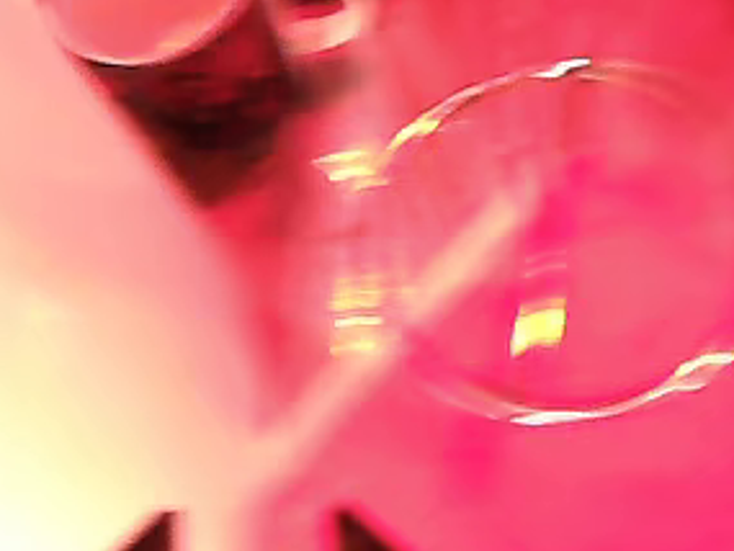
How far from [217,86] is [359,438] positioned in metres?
0.14

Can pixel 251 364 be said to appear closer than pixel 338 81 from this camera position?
Yes

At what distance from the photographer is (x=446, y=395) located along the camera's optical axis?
0.41 metres

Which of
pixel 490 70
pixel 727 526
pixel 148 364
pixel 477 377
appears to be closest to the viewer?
pixel 148 364

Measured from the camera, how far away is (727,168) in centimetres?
41.6

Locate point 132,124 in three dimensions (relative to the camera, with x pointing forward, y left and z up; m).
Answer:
(0.454, 0.092, 0.060)

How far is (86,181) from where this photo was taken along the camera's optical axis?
0.31 meters

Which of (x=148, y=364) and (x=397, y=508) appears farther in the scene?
(x=397, y=508)

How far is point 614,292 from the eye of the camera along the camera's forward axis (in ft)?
1.34

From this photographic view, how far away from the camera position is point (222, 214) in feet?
1.51

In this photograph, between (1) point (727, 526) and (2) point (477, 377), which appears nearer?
(1) point (727, 526)

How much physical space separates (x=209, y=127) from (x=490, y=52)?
111 millimetres

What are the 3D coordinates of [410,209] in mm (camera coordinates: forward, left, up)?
(440, -16, 24)

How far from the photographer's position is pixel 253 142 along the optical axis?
469mm

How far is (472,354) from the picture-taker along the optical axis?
412 millimetres

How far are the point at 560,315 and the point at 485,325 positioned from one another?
2.5cm

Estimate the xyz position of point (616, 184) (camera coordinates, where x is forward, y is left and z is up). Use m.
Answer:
(0.424, -0.086, 0.032)

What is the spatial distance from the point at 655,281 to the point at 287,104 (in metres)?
0.16

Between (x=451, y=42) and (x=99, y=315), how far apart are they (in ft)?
0.70

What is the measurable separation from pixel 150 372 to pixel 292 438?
95 millimetres

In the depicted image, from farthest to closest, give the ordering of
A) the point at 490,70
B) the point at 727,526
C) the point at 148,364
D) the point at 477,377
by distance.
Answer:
the point at 490,70
the point at 477,377
the point at 727,526
the point at 148,364

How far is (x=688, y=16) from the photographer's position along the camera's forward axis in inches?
17.37

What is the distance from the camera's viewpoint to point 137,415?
328 millimetres
